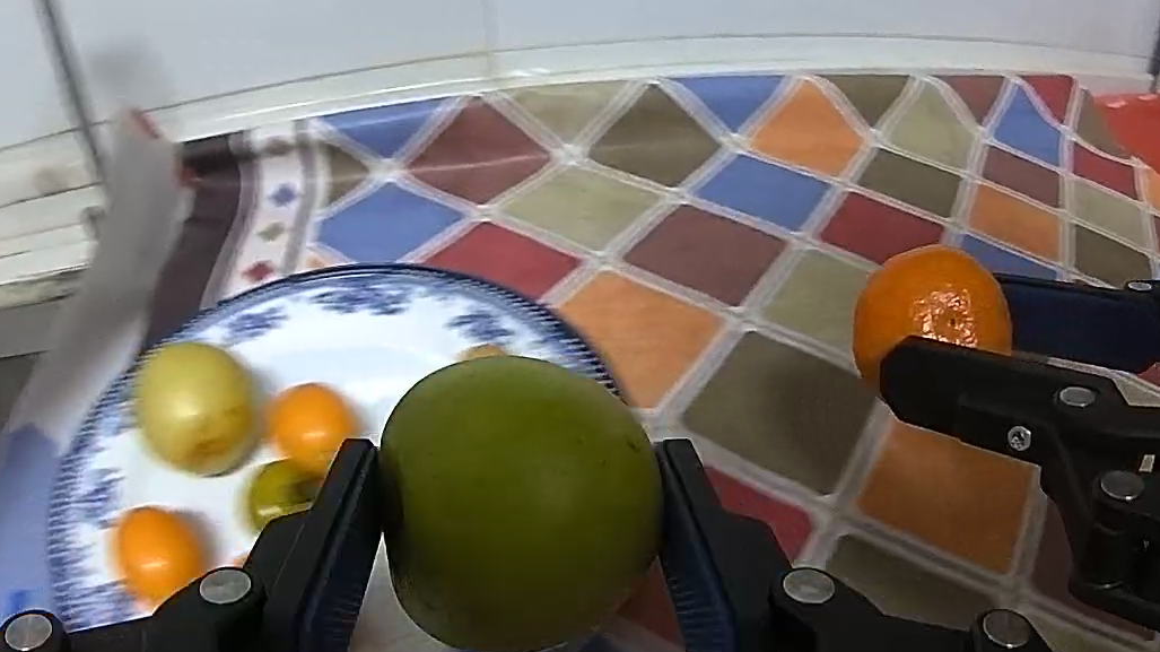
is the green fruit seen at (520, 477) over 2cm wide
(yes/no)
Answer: yes
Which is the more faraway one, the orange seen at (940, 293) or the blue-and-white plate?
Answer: blue-and-white plate
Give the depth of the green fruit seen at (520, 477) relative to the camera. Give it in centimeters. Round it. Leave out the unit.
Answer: 10
